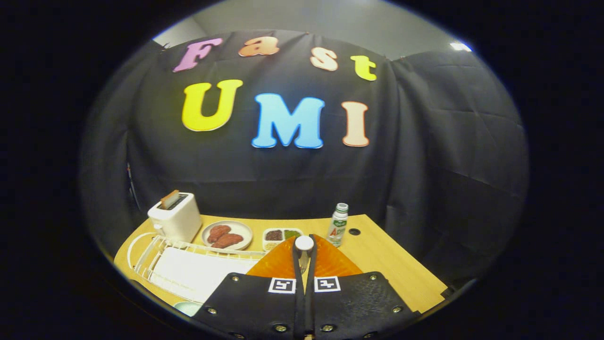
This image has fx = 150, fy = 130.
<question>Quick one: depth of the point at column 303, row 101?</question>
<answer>About 73.3 cm.</answer>
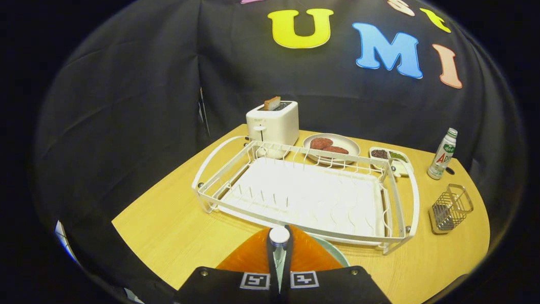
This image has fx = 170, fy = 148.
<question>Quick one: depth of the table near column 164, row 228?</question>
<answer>About 27.0 cm.</answer>
